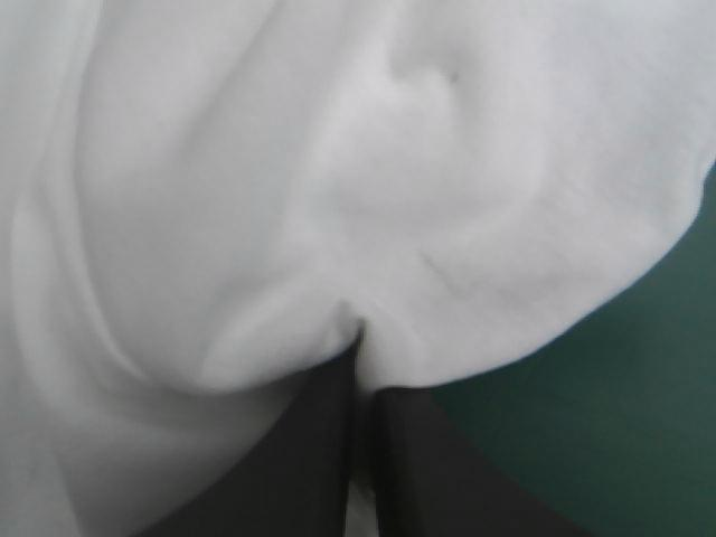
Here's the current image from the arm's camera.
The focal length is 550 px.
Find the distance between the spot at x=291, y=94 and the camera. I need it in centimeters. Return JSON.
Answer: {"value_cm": 10.5}
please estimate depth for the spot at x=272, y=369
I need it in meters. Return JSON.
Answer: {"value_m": 0.107}
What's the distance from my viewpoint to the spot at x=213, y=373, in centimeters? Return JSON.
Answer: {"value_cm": 10.7}
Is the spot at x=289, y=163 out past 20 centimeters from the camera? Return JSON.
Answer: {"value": false}
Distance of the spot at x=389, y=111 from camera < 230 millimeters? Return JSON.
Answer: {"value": true}
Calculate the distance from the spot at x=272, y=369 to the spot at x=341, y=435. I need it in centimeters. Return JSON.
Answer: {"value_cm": 2.5}
